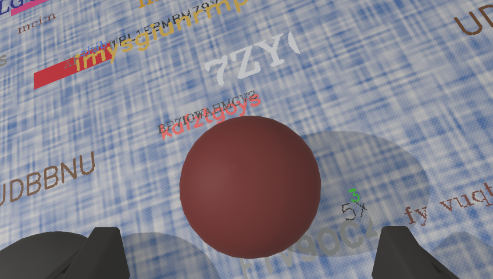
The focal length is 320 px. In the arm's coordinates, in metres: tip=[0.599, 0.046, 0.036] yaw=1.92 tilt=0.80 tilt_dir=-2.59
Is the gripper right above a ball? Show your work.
Ball: pixel (250, 187)
Going straight down, the gripper lands at: (276, 252)
Offset right in the image ≈ -0.005 m
Offset up in the image ≈ 0.023 m
Image right, in the arm's axes = (cos(yaw), sin(yaw)) = (cos(1.92), sin(1.92)) = (-0.342, 0.940)
Image up, in the arm's axes = (-sin(yaw), cos(yaw)) = (-0.940, -0.342)
Move = offset right × image right + offset up × image up = -0.005 × (-0.342, 0.940) + 0.023 × (-0.940, -0.342) = (-0.020, -0.013) m
Goal = tip + move = (0.599, 0.046) + (-0.020, -0.013) = (0.579, 0.033) m
Length of the move = √((-0.020)² + (-0.013)²) = 0.024 m
Lined up (within 0.02 m)? 0.024 ≥ 0.02, so no
